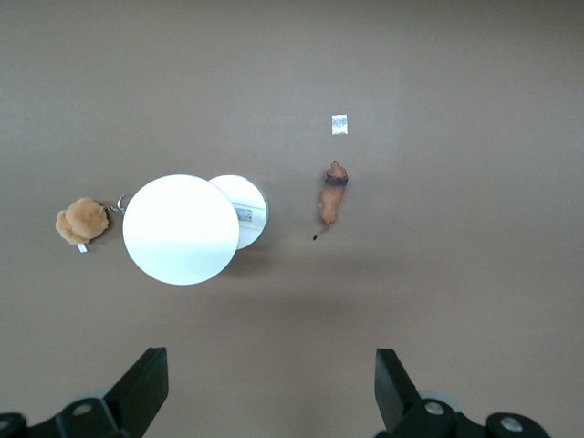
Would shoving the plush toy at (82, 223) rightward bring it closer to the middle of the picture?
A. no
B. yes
B
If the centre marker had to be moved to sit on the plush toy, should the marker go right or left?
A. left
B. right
A
